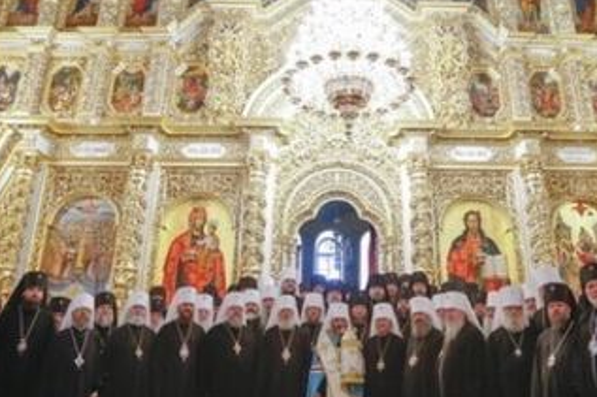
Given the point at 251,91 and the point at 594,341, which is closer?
the point at 594,341

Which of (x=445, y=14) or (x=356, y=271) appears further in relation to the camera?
(x=356, y=271)

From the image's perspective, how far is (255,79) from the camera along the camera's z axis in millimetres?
12286

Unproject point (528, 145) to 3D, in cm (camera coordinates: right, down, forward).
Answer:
(470, -108, 1106)

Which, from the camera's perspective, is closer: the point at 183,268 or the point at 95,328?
the point at 95,328

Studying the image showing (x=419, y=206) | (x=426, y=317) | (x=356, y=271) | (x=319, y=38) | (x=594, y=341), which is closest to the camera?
(x=594, y=341)

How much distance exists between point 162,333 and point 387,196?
20.3 ft

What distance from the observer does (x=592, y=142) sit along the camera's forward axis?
449 inches

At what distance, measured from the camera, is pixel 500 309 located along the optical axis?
5673 millimetres

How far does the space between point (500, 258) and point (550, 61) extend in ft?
16.9

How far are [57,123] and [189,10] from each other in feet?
12.9

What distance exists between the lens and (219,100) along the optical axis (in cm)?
1196

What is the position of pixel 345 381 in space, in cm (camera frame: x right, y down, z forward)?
(51, 191, 598)

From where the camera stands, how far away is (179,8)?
43.4 ft

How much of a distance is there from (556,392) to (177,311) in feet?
12.7

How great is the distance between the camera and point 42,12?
13.3 meters

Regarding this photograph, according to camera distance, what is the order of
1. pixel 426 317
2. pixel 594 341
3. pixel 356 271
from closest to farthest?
pixel 594 341, pixel 426 317, pixel 356 271

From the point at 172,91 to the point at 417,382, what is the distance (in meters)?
8.95

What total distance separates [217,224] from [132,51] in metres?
4.79

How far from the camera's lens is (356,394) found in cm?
609

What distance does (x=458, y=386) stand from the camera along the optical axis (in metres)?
5.31

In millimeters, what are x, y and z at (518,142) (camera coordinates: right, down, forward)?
(4565, -1176, 11218)

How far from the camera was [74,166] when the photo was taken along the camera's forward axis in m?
11.8
